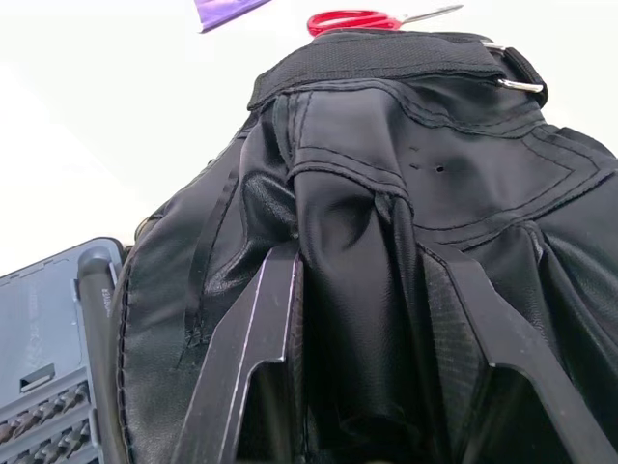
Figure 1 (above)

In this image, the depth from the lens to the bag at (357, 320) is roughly 7.6 centimetres.
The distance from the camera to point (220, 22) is 37.9 centimetres.
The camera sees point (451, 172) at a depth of 11.8 centimetres.
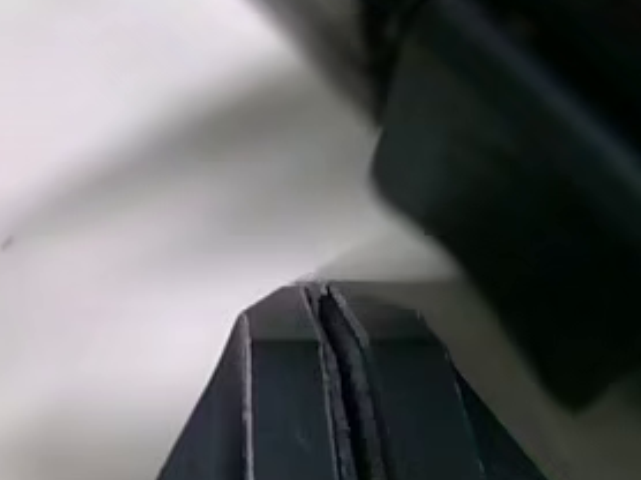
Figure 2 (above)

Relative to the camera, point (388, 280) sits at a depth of 10.1 centimetres.
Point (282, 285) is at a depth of 10.3 centimetres.
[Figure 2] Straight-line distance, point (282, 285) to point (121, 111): 3.4 centimetres.
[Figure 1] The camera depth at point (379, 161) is 9.6 centimetres.
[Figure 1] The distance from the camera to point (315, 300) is 7.9 centimetres.
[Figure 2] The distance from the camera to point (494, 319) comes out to 9.5 centimetres.
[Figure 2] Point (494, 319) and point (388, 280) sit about 1.2 centimetres from each other.
